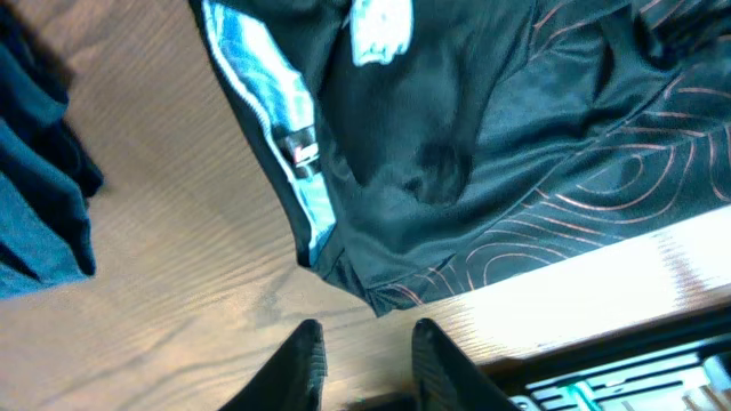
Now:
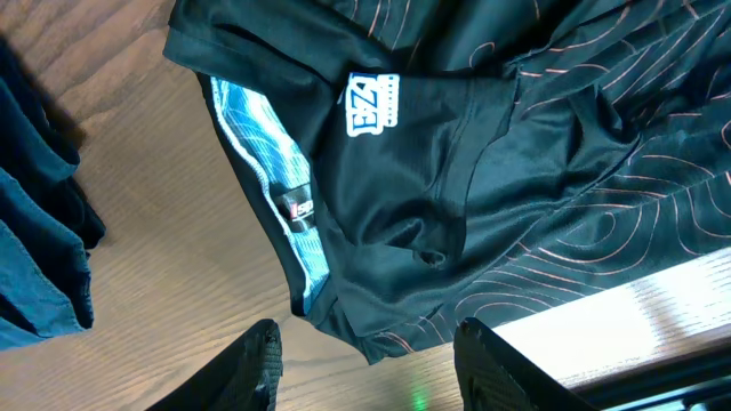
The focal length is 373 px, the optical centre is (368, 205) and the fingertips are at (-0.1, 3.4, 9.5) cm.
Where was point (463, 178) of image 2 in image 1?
[475, 112]
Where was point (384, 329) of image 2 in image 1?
[392, 281]
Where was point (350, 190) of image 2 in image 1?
[356, 129]
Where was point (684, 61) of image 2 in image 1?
out of view
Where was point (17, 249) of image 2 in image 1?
[9, 192]
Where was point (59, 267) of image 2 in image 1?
[57, 214]
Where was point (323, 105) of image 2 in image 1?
[327, 32]
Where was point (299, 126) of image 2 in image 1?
[302, 56]
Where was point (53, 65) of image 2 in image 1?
out of view
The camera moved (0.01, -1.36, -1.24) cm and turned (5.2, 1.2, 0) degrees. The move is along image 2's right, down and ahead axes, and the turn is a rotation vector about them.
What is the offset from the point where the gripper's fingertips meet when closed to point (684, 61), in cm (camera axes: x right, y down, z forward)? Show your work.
In image 1: out of view, so can't triangulate
Estimated depth ≈ 18.1 cm
Right of the camera ≈ 15.6 cm
Down from the camera ≈ -7.1 cm
From the fingertips = (right, down, depth) − fingertips = (15.6, -7.1, 18.1) − (-0.1, 3.4, 9.5) = (15.7, -10.5, 8.6) cm
Between the fingers? no
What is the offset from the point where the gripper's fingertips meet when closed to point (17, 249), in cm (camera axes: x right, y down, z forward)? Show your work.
In image 1: (9, 192)
Lens distortion: small
With the camera's turn undone = (9, 192) rotated by (-5.2, -1.2, 0) degrees = (-7, 226)
Parallax in x = -7 − 17 = -24 px
Pixels from centre = -7 − 368 = -375 px
Depth = (focal length × move right − pixels from centre × move ahead) / parallax = (373 × 0.01 − (-375) × (-1.24)) / (-24) = (3.73 − 465) / (-24) = -461.27 / (-24) = 19.2 cm
Right of the camera ≈ -18.4 cm
Down from the camera ≈ 2.3 cm
From the fingertips = (right, down, depth) − fingertips = (-18.4, 2.3, 19.2) − (-0.1, 3.4, 9.5) = (-18.3, -1.1, 9.7) cm
Between the fingers? no
